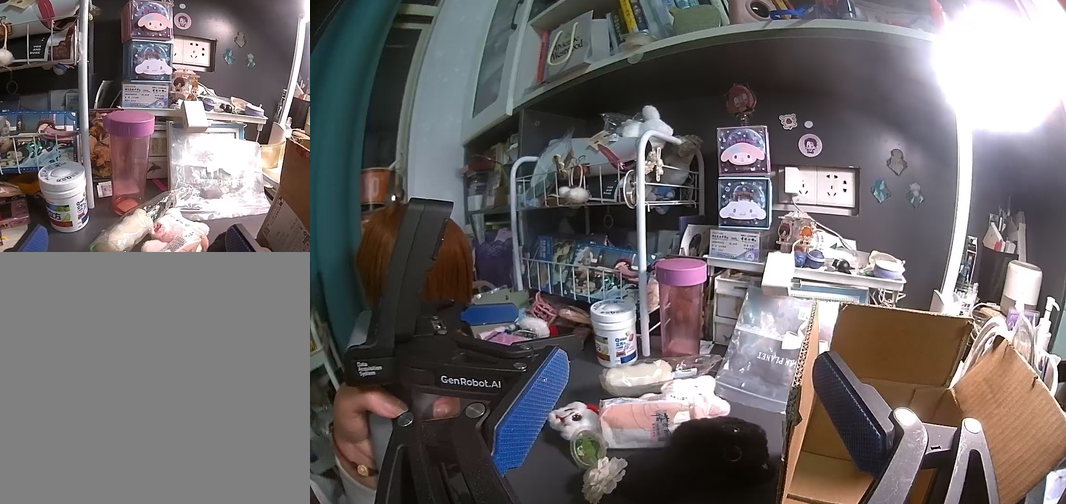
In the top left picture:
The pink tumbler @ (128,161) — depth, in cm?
30 centimeters
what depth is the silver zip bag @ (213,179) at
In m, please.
0.38 meters
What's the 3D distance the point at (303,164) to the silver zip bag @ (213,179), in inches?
8 inches
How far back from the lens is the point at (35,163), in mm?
309 millimeters
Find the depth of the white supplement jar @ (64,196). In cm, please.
26 centimeters
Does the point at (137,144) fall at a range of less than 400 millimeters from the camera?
yes
